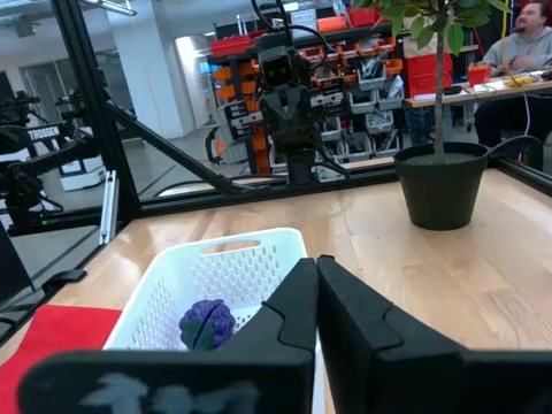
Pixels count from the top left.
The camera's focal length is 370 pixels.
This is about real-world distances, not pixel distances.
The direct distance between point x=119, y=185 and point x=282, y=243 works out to forty-seven centimetres.
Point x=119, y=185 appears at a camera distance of seventy-three centimetres.
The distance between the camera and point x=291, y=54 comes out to fifty-five centimetres.
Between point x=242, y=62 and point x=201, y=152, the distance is one hundred forty-four centimetres.
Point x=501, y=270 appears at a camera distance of thirty-nine centimetres.
